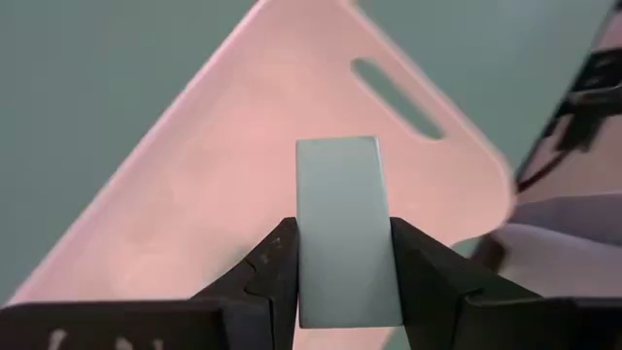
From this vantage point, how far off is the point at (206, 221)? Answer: About 17.5 centimetres.
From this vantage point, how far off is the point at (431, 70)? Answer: About 22.2 centimetres.
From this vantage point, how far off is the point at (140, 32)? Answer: About 16.1 centimetres.
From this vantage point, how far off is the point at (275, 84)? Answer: About 18.5 centimetres.
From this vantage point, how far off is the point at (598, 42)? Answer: About 26.5 centimetres.
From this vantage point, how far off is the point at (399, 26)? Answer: About 21.0 centimetres.
